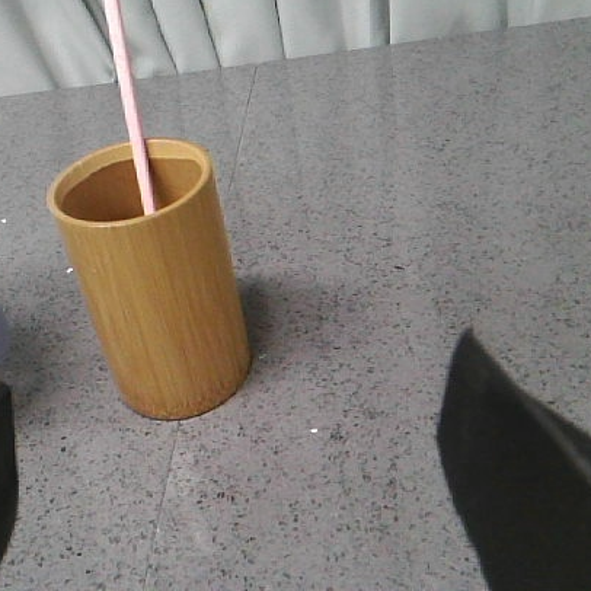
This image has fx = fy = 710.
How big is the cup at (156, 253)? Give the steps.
True span ≈ 15.0 cm
Opposite edges: (115, 144), (214, 407)
Span in pixels = sqrt((214 - 115)^2 + (407 - 144)^2) = 281 px
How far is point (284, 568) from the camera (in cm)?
31.0
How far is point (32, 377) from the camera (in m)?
0.436
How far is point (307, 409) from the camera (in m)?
0.377
